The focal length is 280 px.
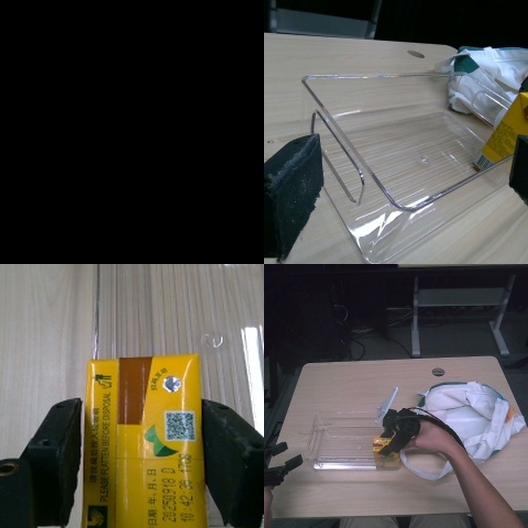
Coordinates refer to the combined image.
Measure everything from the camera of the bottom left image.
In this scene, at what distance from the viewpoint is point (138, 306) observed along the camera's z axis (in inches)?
9.42

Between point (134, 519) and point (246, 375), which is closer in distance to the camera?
point (134, 519)

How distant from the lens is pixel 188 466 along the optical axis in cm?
7.3

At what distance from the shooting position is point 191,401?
0.259 ft

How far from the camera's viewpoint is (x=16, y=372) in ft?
0.747

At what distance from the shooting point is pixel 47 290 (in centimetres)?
24.9

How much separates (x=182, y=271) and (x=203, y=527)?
0.740 feet

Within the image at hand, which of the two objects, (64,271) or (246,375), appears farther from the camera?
(64,271)

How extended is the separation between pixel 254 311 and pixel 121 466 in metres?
0.205

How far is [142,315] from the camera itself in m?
0.236

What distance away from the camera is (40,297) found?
0.248 m

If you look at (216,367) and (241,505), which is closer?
(241,505)

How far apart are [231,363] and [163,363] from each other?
153 millimetres

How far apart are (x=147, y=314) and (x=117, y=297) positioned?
0.102 ft

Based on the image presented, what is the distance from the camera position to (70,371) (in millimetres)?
226

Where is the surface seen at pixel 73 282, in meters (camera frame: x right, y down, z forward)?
(-0.053, -0.101, 0.250)

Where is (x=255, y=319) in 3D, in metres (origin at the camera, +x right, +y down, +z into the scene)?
(0.096, -0.060, 0.230)

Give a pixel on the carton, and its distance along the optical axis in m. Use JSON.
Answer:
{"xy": [143, 438], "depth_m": 0.074}
